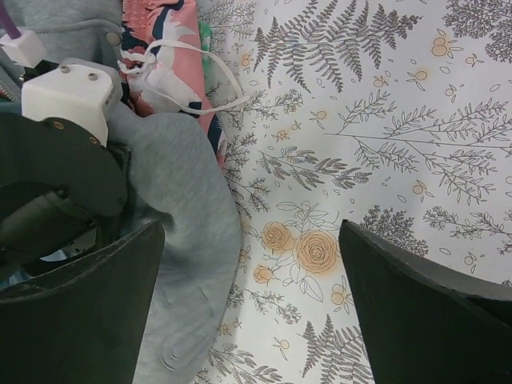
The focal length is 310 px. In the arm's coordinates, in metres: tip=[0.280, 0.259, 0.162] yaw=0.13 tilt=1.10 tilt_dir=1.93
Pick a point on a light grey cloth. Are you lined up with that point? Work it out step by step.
Light grey cloth: pixel (180, 188)
Spot straight below the gripper: (319, 236)
Error right in the picture: about -0.091 m
Error up in the picture: about 0.039 m
Picture right, in the arm's axes = (cos(yaw), sin(yaw)) = (cos(0.13), sin(0.13)) = (0.992, 0.130)
Picture up, in the arm's axes = (-sin(yaw), cos(yaw)) = (-0.130, 0.992)
Move = error right * picture right + error up * picture up = -0.091 * (0.992, 0.130) + 0.039 * (-0.130, 0.992) = (-0.095, 0.027) m
New position = tip + move = (0.280, 0.259) + (-0.095, 0.027) = (0.185, 0.286) m
Distance to move = sqrt((-0.095)^2 + 0.027^2) = 0.099 m
Lined up (within 0.02 m)? 0.099 >= 0.02, so no
